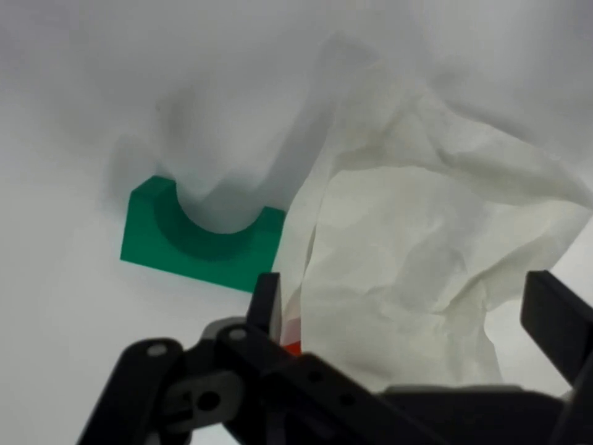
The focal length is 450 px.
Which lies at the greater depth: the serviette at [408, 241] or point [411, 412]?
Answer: serviette at [408, 241]
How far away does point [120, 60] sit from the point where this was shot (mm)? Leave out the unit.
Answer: 192
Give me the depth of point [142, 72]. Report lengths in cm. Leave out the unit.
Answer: 19.3
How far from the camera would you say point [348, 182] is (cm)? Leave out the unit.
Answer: 19.9
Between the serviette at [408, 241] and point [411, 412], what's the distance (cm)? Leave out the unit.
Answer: 12.5
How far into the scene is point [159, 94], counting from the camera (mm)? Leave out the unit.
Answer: 195
